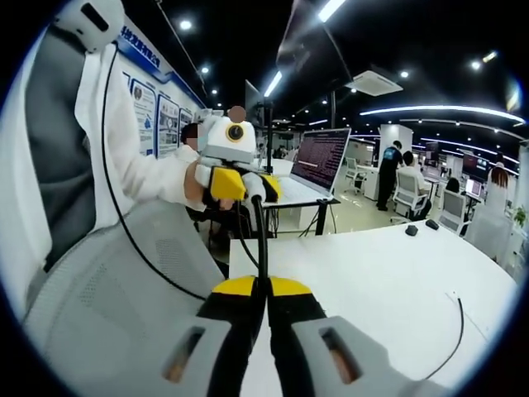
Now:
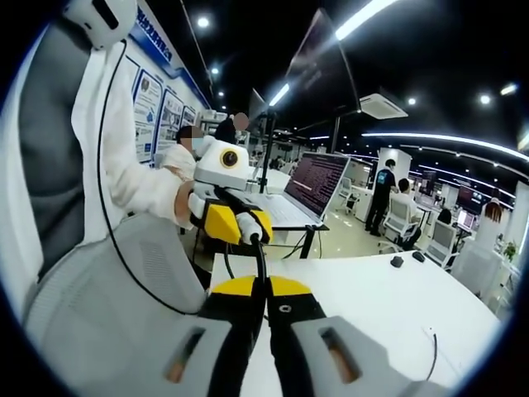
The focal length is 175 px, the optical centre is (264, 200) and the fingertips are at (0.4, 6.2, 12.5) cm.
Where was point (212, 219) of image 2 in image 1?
[217, 180]
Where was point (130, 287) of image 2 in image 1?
[144, 273]
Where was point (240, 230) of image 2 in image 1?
[245, 187]
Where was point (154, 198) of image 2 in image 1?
[162, 184]
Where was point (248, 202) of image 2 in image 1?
[255, 170]
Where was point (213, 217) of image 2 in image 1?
[219, 178]
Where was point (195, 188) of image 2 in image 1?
[202, 162]
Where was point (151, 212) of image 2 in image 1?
[162, 199]
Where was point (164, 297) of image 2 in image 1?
[181, 282]
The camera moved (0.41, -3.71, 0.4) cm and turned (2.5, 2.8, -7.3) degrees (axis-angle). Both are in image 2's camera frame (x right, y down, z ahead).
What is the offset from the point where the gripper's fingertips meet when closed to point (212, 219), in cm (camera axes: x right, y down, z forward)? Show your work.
Same point in image 1: (217, 180)
Lens distortion: small
With the camera's turn undone = (217, 180) rotated by (-2.5, -2.8, 7.3) degrees = (210, 181)
Disparity in y = 181 - 219 = -38 px
Pixels from centre = 181 - 200 = -19 px
Depth = (focal length * move down - pixels from centre * move ahead) / disparity = (175 * (-3.71) - (-19) * 0.4) / (-38) = (-649.25 - (-7.6)) / (-38) = -641.65 / (-38) = 16.9 cm
Right of the camera: about -5.2 cm
Down from the camera: about 1.9 cm
From the fingertips = (right, down, depth) - fingertips = (-5.2, 1.9, 16.9) - (0.4, 6.2, 12.5) = (-5.6, -4.3, 4.4) cm
If I closed now, would that point be between the fingertips? no
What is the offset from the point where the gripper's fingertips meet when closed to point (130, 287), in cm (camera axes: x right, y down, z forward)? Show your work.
Same point in image 1: (144, 273)
Lens distortion: too large to triangulate
Depth by eye: about 16.9 cm
Right of the camera: about -18.9 cm
Down from the camera: about 12.3 cm
From the fingertips = (right, down, depth) - fingertips = (-18.9, 12.3, 16.9) - (0.4, 6.2, 12.5) = (-19.3, 6.1, 4.4) cm
If I closed now, would that point be between the fingertips? no
